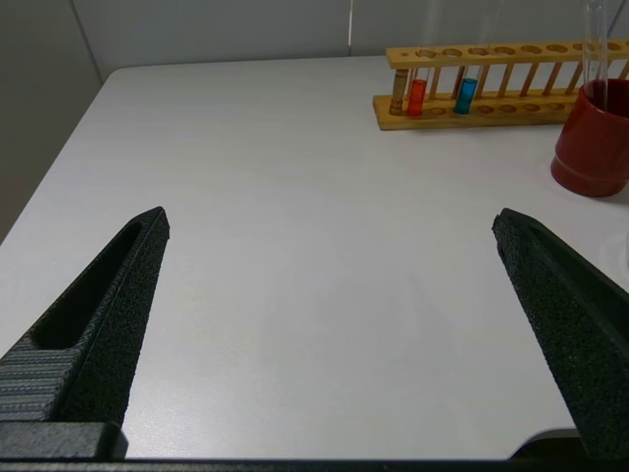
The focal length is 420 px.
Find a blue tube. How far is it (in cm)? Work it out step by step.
Location: (468, 84)
Edge pixels: (460, 113), (470, 78)
Size in pixels = sqrt((470 - 460)**2 + (113 - 78)**2) = 36 px
True size ~ 4.1 cm
Distance from the camera = focal length * true size / size in pixels = 420 * 4.1 / 36 = 47.8 cm
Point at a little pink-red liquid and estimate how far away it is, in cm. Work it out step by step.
Location: (419, 84)
Edge pixels: (413, 115), (419, 79)
Size in pixels = sqrt((419 - 413)**2 + (115 - 79)**2) = 36 px
True size ~ 4.1 cm
Distance from the camera = focal length * true size / size in pixels = 420 * 4.1 / 36 = 47.8 cm
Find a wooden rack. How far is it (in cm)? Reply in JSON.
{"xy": [503, 107], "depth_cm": 51.8}
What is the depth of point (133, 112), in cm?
56.7
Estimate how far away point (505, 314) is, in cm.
33.0
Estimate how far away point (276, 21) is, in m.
0.65
